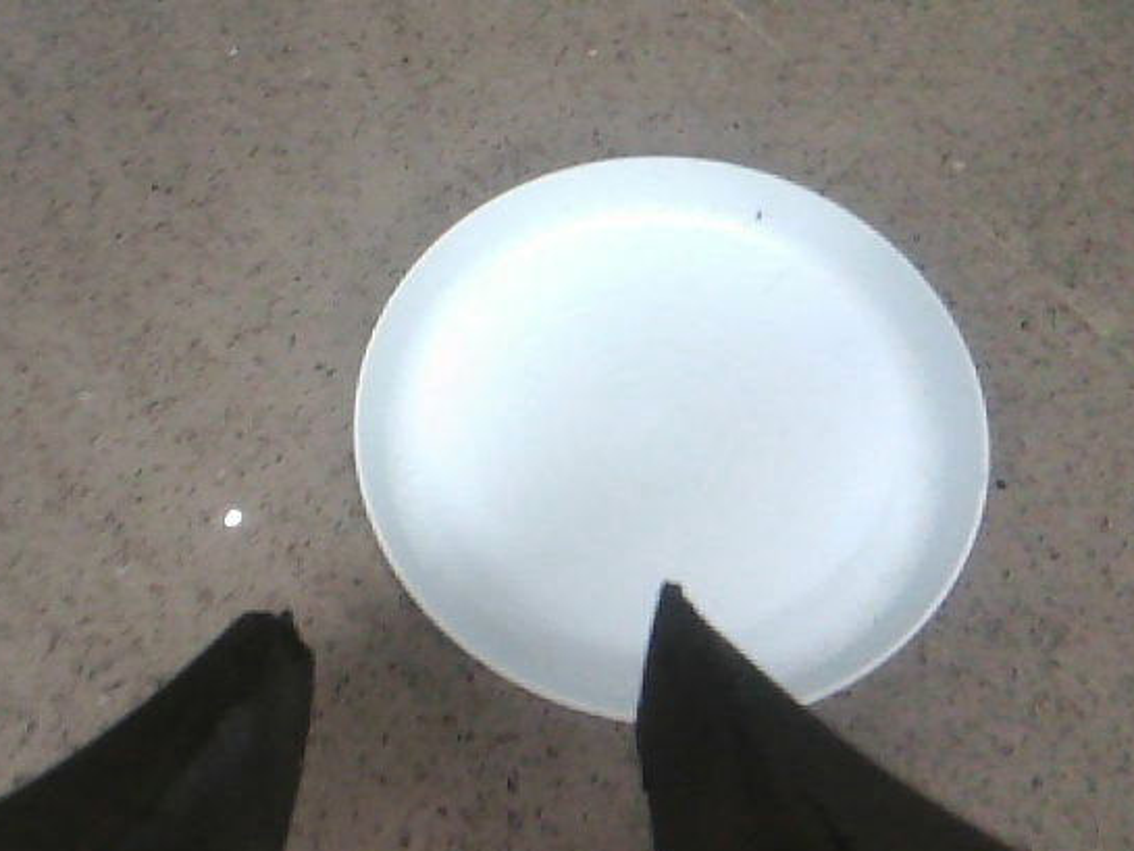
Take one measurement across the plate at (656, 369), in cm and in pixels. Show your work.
Physical span ≈ 18.4 cm
Edges: (356, 464), (982, 405)
Apparent span = √((982 - 356)² + (464 - 405)²) = 629 px
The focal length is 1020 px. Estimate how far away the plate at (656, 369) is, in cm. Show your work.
Distance = focal length × physical span / apparent span = 1020 × 18.4 / 629 = 29.8 cm
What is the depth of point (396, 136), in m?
0.37
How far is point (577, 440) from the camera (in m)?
0.32
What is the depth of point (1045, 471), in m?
0.31
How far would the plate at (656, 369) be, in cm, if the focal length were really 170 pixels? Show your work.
Distance = focal length × physical span / apparent span = 170 × 18.4 / 629 = 5.0 cm
